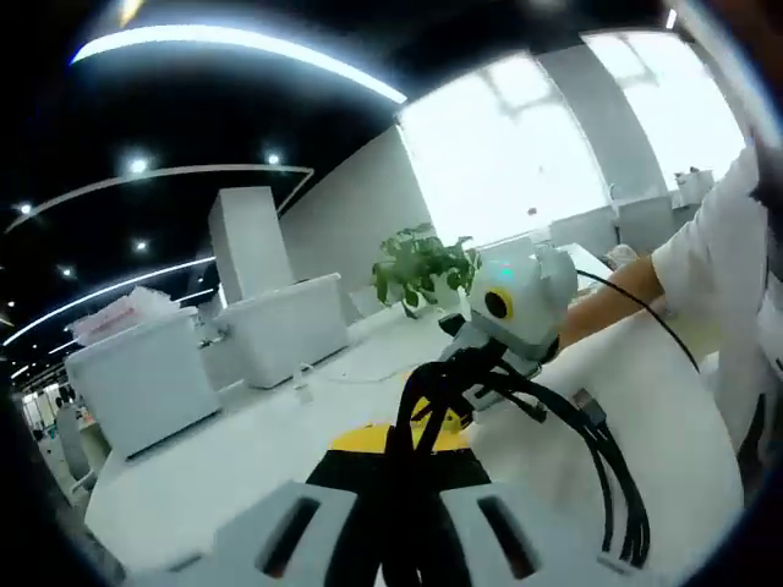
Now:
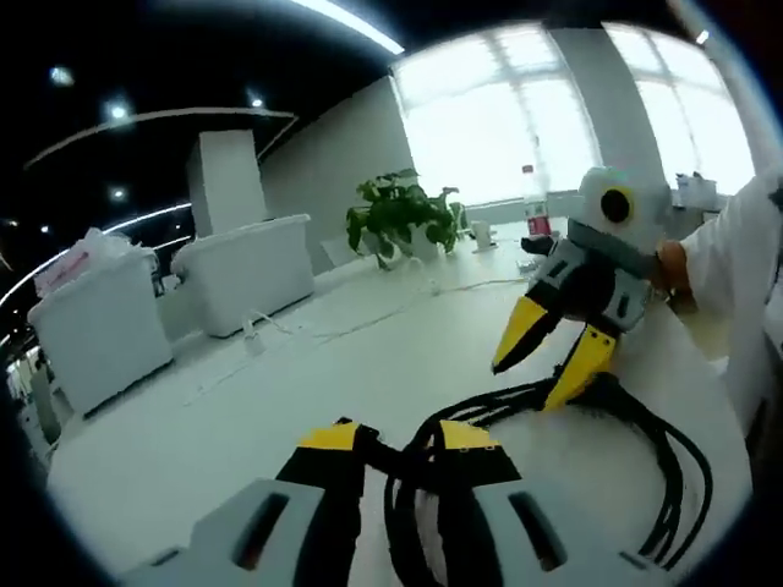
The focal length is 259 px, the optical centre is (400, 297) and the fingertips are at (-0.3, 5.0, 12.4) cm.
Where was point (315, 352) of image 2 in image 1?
[362, 395]
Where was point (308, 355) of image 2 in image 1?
[357, 397]
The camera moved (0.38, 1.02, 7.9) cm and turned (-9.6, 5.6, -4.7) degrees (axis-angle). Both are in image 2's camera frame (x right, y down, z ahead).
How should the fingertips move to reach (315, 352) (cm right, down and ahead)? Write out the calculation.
Same point in image 1: (362, 395)
Lens distortion: too large to triangulate
Estimated depth ~ 35.2 cm
Right of the camera ~ -12.3 cm
Down from the camera ~ 7.9 cm
From the fingertips = (right, down, depth) - fingertips = (-12.3, 7.9, 35.2) - (-0.3, 5.0, 12.4) = (-12.0, 2.9, 22.8) cm
Is that point where the fingertips would close? no
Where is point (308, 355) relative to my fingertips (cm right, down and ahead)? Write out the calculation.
Same point in image 1: (357, 397)
Lens distortion: too large to triangulate
Estimated depth ~ 34.7 cm
Right of the camera ~ -13.1 cm
Down from the camera ~ 8.2 cm
From the fingertips = (right, down, depth) - fingertips = (-13.1, 8.2, 34.7) - (-0.3, 5.0, 12.4) = (-12.8, 3.2, 22.3) cm
Is that point where the fingertips would close? no
